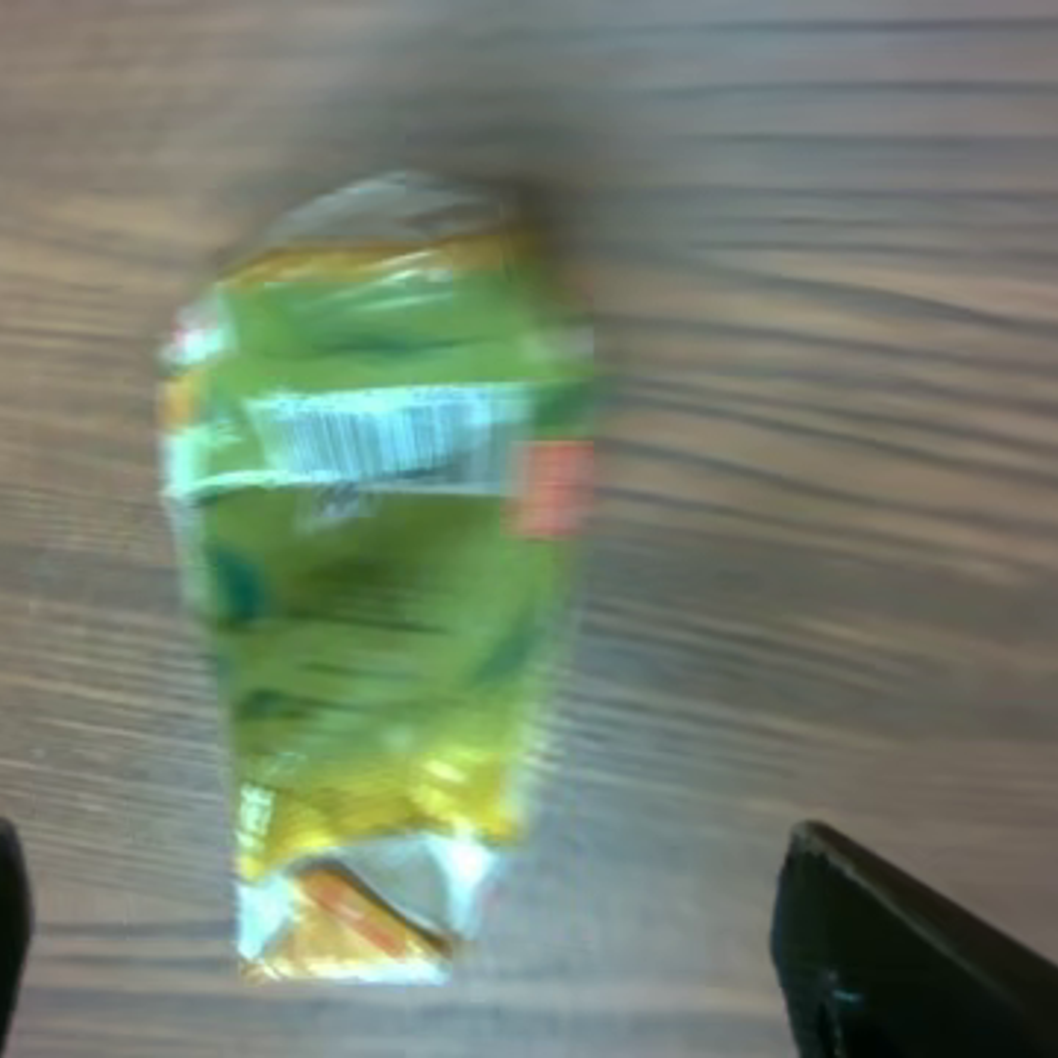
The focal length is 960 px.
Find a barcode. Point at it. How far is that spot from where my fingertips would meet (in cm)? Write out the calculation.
Where the fingertips would meet: at (395, 875), depth ≈ 9.5 cm
Barcode: at (401, 439), depth ≈ 14.1 cm
Ahead = object depth − fingertip depth = 14.1 − 9.5 = 4.6 cm
Right of the fingertips ≈ 0.1 cm
Down from the fingertips ≈ -4.7 cm
Total distance = √(ahead² + right² + down²) = √(4.6² + 0.1² + (-4.7)²) = 6.6 cm
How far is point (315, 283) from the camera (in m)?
0.140
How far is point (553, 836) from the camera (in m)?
0.214
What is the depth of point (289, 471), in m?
0.145
